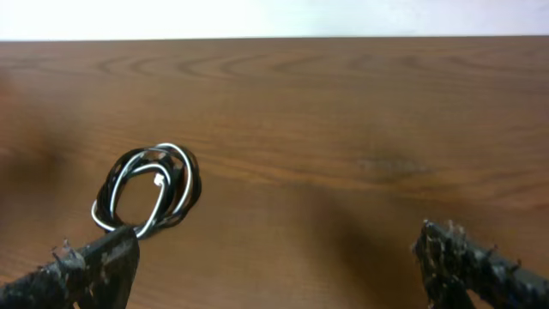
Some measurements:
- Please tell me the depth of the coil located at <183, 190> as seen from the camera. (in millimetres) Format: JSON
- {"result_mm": 365}
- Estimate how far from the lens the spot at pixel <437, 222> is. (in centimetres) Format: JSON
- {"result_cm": 30.2}
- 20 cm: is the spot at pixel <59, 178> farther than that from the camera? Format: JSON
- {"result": true}
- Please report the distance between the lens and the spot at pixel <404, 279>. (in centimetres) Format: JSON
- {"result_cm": 27.3}
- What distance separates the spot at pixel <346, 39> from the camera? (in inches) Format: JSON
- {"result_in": 21.2}
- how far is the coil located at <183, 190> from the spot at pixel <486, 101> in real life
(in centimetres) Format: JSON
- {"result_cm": 44.7}
